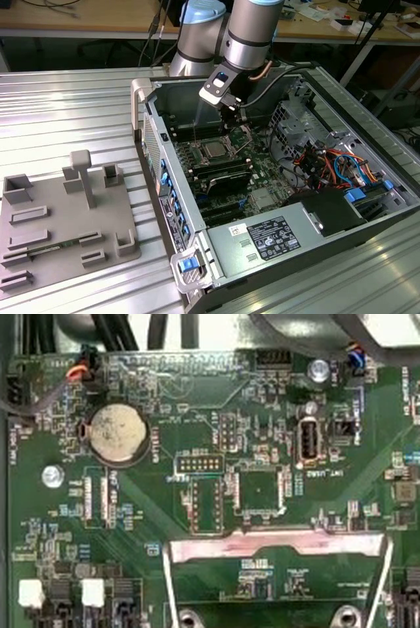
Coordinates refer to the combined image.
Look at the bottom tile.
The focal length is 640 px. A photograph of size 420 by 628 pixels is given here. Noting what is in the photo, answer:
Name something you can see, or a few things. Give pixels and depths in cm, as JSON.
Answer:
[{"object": "cpu cover", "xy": [236, 546], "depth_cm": 21.8}]

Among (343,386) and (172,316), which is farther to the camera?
(172,316)

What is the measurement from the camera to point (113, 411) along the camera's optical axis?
0.22 meters

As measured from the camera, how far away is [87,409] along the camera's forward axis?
0.749 ft

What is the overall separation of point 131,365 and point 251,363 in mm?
42

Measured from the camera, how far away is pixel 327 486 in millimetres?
222

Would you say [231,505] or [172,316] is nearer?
[231,505]

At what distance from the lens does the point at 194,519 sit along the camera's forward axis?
0.728 feet

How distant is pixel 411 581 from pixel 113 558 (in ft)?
0.33

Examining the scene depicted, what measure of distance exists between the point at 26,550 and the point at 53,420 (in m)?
0.05

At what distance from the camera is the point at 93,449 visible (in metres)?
0.22

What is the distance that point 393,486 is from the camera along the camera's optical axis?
22.2cm

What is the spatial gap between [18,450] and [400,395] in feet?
0.45

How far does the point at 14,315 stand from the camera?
9.47 inches

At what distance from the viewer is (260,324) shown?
0.794 ft

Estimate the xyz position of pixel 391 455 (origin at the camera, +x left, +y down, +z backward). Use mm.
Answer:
(-64, -5, -223)

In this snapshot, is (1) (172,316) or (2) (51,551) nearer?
(2) (51,551)

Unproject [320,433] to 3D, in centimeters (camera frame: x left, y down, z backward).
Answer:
(-3.8, -1.3, -22.2)
